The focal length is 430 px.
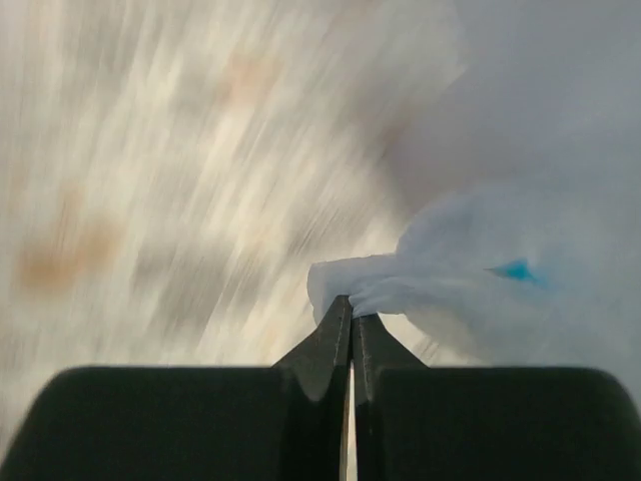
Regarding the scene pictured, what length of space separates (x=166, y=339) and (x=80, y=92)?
22.5cm

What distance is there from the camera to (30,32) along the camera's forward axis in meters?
0.38

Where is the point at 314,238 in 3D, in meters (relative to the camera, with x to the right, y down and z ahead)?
(-0.005, -0.002, 0.477)

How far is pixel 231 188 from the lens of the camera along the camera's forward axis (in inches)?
17.34

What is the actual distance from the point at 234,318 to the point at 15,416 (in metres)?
0.17

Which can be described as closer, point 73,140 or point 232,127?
point 73,140

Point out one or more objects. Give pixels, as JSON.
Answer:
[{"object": "bag", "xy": [495, 282]}]

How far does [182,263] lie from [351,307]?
11.46 inches

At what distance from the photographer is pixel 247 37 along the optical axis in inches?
20.41

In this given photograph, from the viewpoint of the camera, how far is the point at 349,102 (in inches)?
22.85

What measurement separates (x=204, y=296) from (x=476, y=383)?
1.235ft

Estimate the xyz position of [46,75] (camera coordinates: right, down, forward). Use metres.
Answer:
(-0.227, -0.137, 0.380)

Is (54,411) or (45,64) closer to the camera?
(54,411)

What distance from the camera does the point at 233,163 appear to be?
1.479ft

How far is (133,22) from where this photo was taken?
44.1 cm

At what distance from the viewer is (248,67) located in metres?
0.50

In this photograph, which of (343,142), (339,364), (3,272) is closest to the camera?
(339,364)

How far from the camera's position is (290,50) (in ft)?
1.81
